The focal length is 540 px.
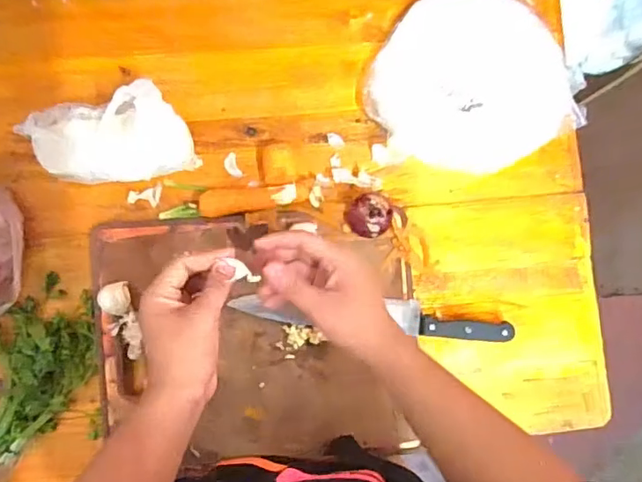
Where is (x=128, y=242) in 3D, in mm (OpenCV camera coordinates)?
(-224, 3, 622)

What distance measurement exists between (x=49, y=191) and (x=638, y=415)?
171.4 cm

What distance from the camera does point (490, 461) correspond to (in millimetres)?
395

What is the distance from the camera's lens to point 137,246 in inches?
24.60

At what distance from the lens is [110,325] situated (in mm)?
604

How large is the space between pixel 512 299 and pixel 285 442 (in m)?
0.333

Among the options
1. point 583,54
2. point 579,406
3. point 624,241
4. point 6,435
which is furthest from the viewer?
point 624,241

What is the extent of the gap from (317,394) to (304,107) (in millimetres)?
358

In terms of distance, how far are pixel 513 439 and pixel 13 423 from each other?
528 millimetres

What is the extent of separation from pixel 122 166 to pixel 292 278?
25.0 cm

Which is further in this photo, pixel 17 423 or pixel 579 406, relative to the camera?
pixel 579 406

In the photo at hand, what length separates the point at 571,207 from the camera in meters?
0.703

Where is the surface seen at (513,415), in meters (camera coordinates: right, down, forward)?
(0.239, 0.218, 0.654)

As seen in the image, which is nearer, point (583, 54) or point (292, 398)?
point (292, 398)

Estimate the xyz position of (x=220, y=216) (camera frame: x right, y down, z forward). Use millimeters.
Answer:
(-119, -27, 641)

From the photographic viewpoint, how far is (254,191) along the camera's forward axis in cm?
64.3

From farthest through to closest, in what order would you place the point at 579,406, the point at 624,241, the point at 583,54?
the point at 624,241
the point at 583,54
the point at 579,406

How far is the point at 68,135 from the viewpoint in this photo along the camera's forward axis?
58.8 centimetres

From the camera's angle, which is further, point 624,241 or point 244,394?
point 624,241

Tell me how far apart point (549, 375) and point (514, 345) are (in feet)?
0.188

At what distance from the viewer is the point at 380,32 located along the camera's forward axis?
70.7cm

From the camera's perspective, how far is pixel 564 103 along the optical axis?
0.710m

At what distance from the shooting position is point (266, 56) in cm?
70.9
